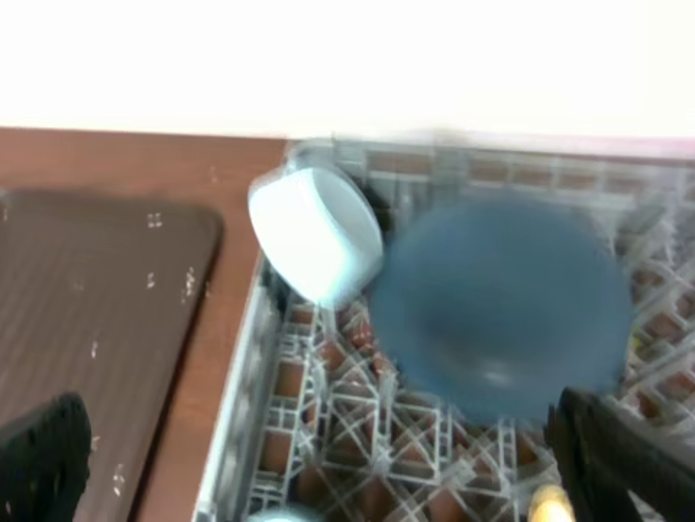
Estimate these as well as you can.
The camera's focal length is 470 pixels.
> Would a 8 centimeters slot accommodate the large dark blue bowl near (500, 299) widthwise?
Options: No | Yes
No
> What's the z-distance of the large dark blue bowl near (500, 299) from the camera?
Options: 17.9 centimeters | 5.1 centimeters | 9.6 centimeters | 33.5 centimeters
33.5 centimeters
